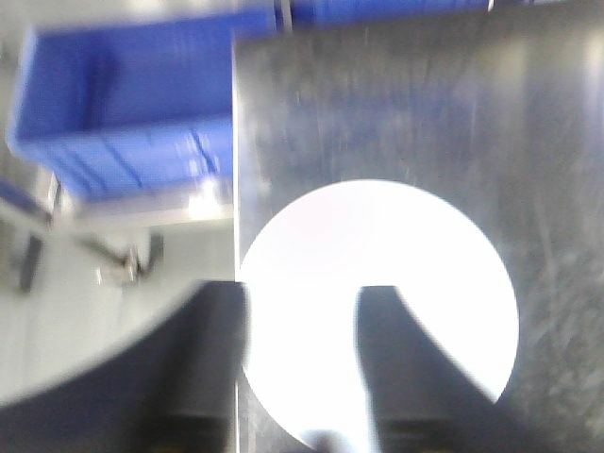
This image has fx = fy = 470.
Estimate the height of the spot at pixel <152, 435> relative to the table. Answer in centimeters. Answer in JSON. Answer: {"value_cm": 26.2}
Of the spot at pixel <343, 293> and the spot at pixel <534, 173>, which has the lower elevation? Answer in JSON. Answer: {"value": "spot at pixel <534, 173>"}
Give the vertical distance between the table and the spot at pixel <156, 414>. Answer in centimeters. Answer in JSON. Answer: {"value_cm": 26.2}
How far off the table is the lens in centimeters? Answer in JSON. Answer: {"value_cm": 33.4}
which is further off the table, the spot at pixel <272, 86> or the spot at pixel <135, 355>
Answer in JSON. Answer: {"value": "spot at pixel <135, 355>"}
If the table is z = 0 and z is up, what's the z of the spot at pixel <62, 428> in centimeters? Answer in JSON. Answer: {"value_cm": 27.3}
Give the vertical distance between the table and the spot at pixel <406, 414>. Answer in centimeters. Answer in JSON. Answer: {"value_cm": 25.5}
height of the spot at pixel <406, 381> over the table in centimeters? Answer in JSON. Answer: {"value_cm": 24.8}
